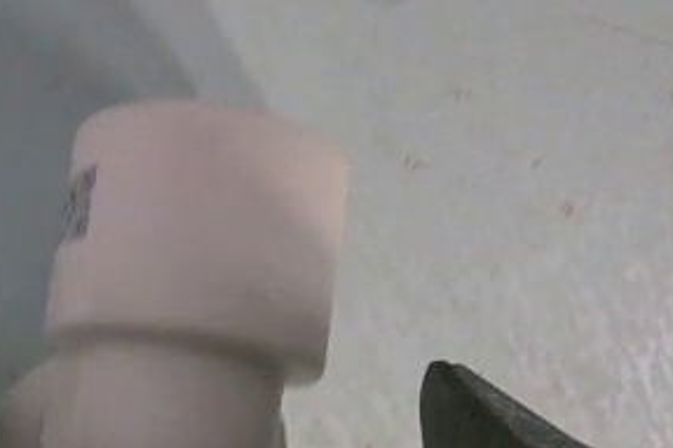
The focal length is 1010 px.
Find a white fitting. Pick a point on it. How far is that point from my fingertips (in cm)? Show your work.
Where the fingertips would meet: pixel (180, 385), depth ~ 14.9 cm
White fitting: pixel (137, 444), depth ~ 11.9 cm
Ahead = object depth - fingertip depth = 11.9 - 14.9 = -3.0 cm
Right of the fingertips ~ -0.5 cm
Down from the fingertips ~ 0.3 cm
Straight-line distance = sqrt(ahead**2 + right**2 + down**2) = sqrt((-3.0)**2 + (-0.5)**2 + 0.3**2) = 3.1 cm
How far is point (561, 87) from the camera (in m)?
0.17
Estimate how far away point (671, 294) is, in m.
0.19
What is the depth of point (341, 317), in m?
0.17
